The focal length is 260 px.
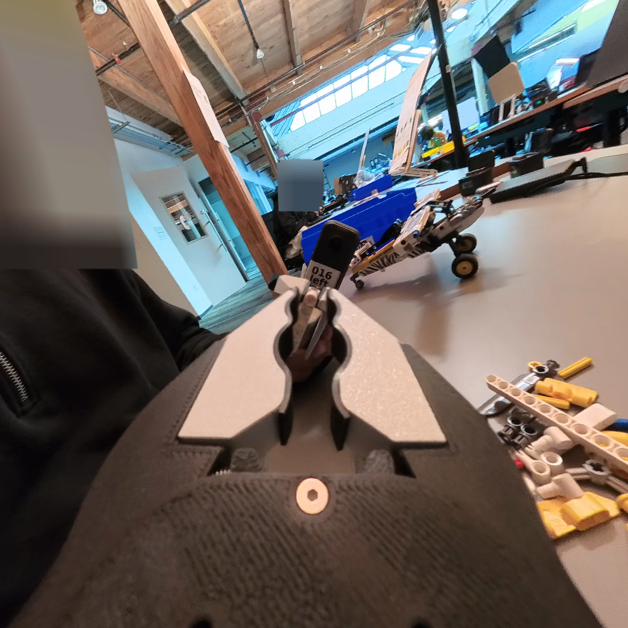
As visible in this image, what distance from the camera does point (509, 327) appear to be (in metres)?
0.234

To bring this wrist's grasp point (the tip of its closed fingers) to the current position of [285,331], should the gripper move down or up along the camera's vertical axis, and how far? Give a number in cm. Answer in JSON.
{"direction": "down", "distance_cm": 2.1}

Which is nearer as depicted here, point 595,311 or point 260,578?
point 260,578

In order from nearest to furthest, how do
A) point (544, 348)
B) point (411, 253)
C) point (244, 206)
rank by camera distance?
point (544, 348) → point (411, 253) → point (244, 206)

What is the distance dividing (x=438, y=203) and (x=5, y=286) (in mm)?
470

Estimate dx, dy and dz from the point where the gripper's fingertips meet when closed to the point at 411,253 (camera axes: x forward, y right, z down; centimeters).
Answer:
(23.3, 14.3, -7.4)

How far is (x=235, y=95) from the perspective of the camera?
15.773 feet

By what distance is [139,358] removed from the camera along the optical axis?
1.036 feet

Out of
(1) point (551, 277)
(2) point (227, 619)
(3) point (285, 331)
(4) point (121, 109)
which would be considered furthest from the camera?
(4) point (121, 109)

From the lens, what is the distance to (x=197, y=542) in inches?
1.73

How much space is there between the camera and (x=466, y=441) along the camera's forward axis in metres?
0.063

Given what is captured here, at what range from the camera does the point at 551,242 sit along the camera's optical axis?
1.084 feet

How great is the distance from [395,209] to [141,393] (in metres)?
0.573

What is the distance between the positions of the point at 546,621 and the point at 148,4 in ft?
8.404

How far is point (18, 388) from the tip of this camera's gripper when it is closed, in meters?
0.242

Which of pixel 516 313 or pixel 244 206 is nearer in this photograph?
pixel 516 313

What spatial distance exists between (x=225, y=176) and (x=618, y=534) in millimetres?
2181

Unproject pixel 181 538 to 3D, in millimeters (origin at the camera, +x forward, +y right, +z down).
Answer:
(45, -22, 38)

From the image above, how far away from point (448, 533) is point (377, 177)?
226.2 cm

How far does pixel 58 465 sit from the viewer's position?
20.2 centimetres

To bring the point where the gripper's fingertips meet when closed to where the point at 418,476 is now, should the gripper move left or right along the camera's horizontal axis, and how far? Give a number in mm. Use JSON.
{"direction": "right", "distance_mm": 23}

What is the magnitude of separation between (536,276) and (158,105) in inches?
214.89

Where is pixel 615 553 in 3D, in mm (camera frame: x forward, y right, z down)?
(103, 118, 93)

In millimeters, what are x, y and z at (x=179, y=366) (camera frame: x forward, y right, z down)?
(383, -196, 76)

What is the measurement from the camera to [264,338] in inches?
3.77

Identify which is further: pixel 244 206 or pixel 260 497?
pixel 244 206

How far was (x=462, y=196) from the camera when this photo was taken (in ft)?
2.533
